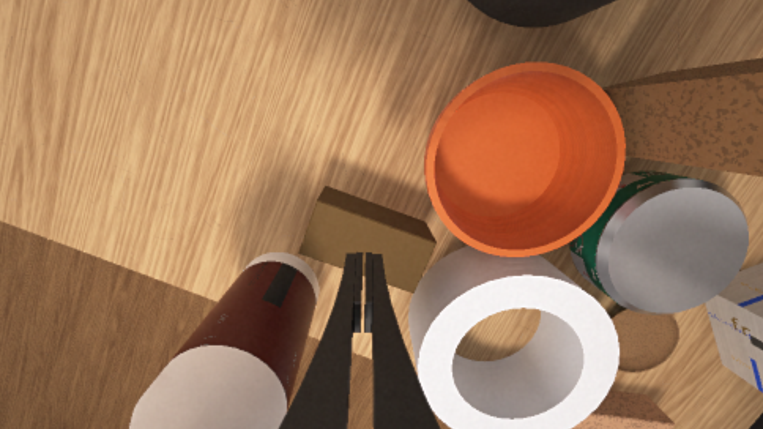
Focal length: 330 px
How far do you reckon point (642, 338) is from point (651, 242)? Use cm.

10 cm.

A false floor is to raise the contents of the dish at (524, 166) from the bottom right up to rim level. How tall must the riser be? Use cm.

4 cm.

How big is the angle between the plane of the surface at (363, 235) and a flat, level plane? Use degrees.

0 degrees.

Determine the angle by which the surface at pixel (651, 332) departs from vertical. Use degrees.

89 degrees.

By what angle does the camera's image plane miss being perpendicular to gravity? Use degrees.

17 degrees.

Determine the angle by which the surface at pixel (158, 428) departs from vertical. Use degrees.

26 degrees.

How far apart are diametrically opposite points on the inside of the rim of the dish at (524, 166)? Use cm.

9 cm.

